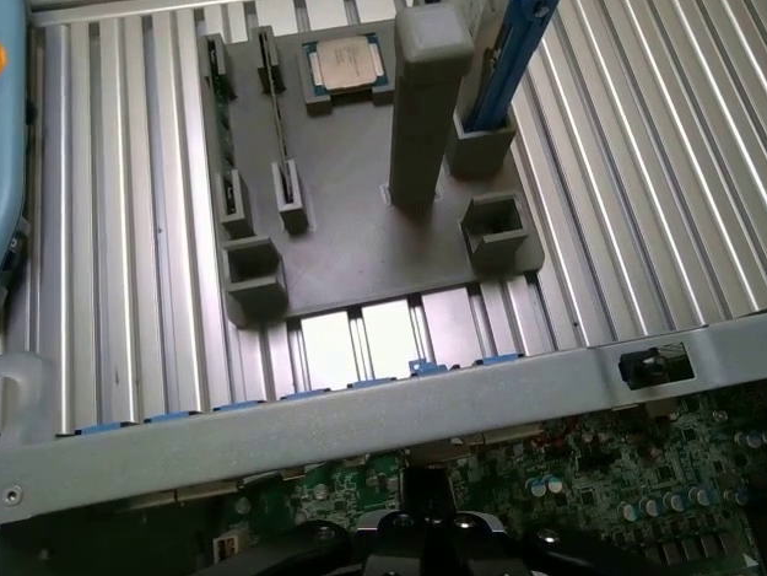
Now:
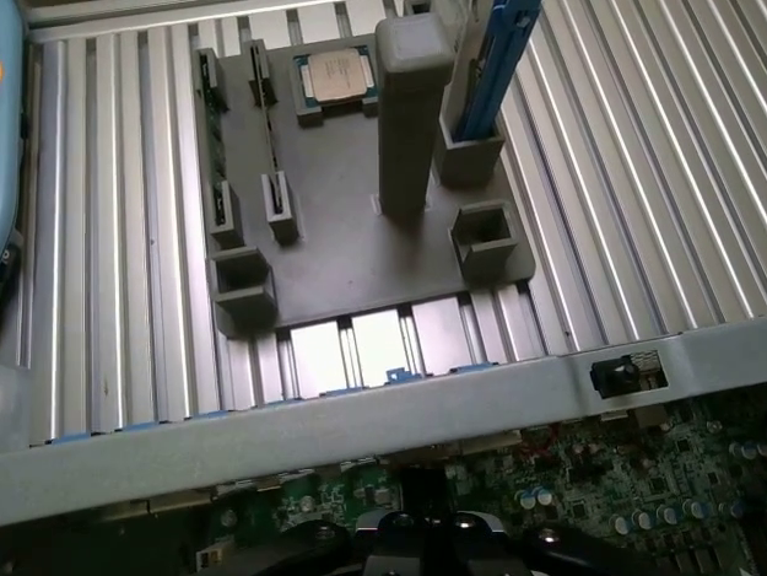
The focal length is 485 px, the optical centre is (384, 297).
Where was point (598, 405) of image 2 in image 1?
[626, 396]
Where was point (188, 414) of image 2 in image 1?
[203, 405]
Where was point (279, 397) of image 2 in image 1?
[290, 387]
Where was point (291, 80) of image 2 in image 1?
[300, 67]
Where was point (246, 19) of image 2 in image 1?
[252, 4]
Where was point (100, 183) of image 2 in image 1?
[106, 171]
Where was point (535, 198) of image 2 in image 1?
[544, 189]
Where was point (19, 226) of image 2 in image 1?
[25, 214]
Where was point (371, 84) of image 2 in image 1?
[380, 72]
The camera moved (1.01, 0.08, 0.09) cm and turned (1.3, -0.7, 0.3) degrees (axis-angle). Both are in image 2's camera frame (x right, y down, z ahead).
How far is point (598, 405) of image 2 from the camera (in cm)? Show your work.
In image 1: (626, 396)
Lens distortion: small
With the camera's turn undone = (626, 396) rotated by (-1.3, 0.7, -0.3) degrees = (635, 407)
Parallax in x = 635 - 598 = 37 px
Pixels from centre = 635 - 384 = 251 px
Depth = (focal length × move right - pixels from centre × move ahead) / parallax = (485 × 1.01 - 251 × 0.09) / 37 = (489.85 - 22.59) / 37 = 467.26 / 37 = 12.6 cm
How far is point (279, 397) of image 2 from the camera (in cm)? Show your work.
In image 1: (290, 387)
Lens distortion: small
With the camera's turn undone = (290, 387) rotated by (-1.3, 0.7, -0.3) degrees = (296, 399)
Parallax in x = 296 - 279 = 17 px
Pixels from centre = 296 - 384 = -88 px
Depth = (focal length × move right - pixels from centre × move ahead) / parallax = (485 × 1.01 - (-88) × 0.09) / 17 = (489.85 - (-7.92)) / 17 = 497.77 / 17 = 29.3 cm
